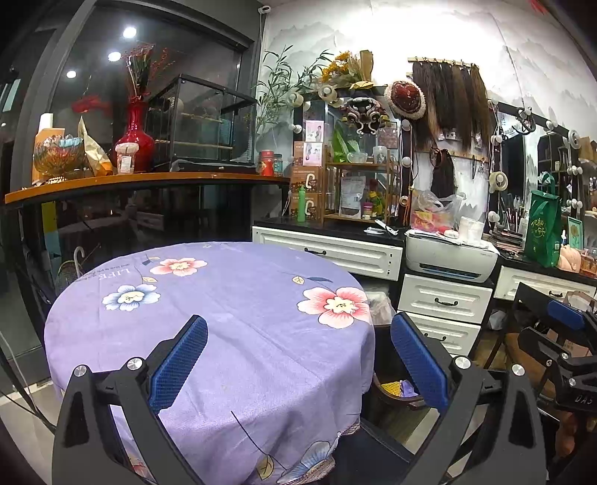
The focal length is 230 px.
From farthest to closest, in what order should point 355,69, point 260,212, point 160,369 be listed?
point 260,212, point 355,69, point 160,369

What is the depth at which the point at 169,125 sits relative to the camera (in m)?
0.846

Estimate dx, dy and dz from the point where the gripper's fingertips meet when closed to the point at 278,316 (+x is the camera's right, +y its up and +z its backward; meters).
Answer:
(-0.035, -0.080, -0.253)

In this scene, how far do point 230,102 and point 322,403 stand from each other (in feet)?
5.395

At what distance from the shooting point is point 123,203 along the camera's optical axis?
5.688ft

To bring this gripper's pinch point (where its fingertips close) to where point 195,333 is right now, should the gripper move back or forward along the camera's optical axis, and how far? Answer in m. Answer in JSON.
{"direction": "back", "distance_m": 0.031}

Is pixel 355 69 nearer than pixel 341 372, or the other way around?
pixel 341 372

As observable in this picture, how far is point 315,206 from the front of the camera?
4.375 ft

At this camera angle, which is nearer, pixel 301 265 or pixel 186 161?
pixel 301 265

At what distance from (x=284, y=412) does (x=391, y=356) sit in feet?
1.861

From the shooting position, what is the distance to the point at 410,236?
2.751ft

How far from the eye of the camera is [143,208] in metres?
2.010

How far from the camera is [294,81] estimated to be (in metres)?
1.294

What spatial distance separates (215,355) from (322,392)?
149 mm

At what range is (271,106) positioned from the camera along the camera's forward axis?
141.1cm

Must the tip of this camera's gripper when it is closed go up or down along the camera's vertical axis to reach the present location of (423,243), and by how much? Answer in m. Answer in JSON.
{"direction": "up", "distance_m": 0.061}

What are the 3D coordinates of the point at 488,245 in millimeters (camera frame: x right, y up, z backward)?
(795, 22, -717)

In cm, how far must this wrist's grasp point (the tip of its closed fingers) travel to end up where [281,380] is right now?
16.3

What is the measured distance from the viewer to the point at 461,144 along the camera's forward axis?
37.03 inches

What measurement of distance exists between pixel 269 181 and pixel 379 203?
0.685 m

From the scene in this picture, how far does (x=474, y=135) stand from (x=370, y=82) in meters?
0.669

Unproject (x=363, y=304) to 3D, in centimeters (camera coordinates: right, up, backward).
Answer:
(12.7, -10.7, -43.4)

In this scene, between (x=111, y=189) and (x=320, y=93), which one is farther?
(x=320, y=93)

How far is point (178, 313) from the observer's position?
14.22 inches

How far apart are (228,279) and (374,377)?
40.8 centimetres

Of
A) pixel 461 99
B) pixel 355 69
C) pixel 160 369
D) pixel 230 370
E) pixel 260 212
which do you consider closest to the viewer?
pixel 160 369

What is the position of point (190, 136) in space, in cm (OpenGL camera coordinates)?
(-56.6, 59.4, -99.2)
